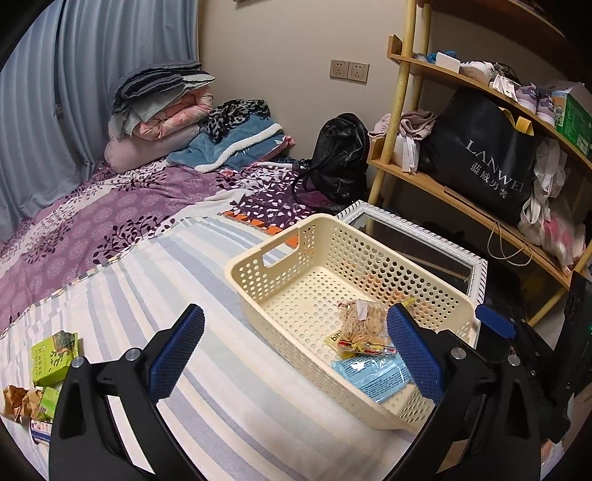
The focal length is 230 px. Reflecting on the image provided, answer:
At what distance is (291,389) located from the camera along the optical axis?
0.791 ft

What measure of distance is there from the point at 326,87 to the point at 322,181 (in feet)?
1.488

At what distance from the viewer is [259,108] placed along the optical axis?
103.7cm

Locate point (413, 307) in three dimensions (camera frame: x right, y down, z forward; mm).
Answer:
(177, 95, 293)

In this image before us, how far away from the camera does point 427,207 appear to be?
778 mm

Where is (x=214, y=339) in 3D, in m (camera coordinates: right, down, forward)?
(-0.112, 0.137, 0.291)

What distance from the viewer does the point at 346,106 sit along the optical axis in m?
0.807

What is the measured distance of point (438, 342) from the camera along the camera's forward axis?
2.78 inches

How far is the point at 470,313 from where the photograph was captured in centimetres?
21.8

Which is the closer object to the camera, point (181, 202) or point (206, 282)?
point (206, 282)

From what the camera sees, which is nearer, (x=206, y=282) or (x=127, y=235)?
(x=206, y=282)

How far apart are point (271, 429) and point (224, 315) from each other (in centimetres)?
18.2

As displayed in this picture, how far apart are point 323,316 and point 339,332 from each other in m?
0.040

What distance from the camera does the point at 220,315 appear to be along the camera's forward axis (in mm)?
323

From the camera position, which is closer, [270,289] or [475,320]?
[475,320]

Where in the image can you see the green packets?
[54,357]

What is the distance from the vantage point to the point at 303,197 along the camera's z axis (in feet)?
2.625

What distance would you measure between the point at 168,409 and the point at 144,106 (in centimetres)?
117.6
